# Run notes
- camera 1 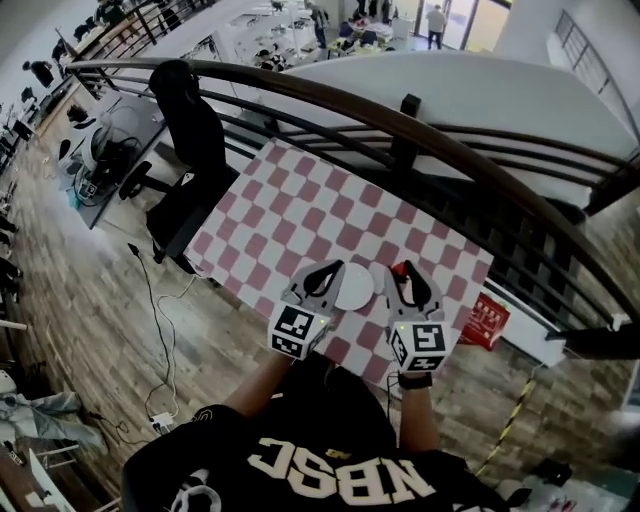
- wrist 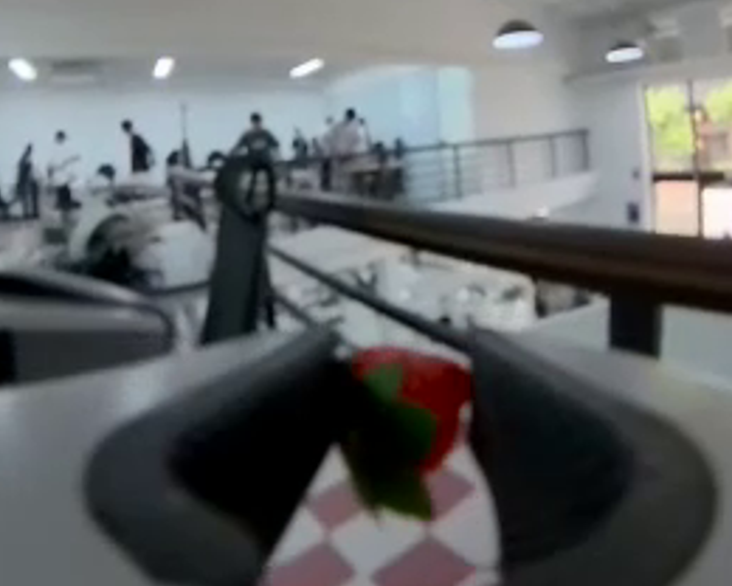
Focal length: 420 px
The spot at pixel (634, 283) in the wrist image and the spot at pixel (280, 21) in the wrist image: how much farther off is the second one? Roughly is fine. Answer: It's 3.8 m deeper.
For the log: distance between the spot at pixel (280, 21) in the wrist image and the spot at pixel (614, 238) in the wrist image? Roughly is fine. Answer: Best guess: 5.1 m.
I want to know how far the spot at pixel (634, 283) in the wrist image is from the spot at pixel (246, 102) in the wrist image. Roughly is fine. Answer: Straight line: 6.4 m.
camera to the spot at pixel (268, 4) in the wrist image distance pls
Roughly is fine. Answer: I'd say 4.1 m.
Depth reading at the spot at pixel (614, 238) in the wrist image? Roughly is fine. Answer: The depth is 0.5 m.
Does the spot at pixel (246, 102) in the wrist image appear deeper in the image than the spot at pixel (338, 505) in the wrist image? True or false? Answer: true
